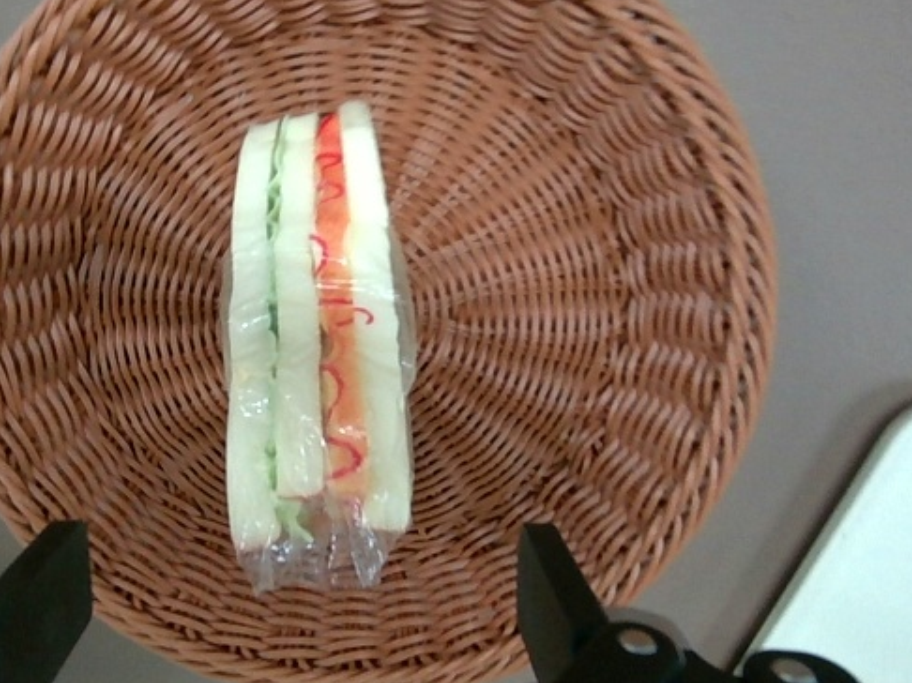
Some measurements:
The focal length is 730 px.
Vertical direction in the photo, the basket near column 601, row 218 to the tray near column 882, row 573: down.
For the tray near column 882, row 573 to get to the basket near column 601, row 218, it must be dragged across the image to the left.
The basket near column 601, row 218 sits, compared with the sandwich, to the right in the photo.
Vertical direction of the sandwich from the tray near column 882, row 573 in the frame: up
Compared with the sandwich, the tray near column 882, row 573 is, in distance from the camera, farther.
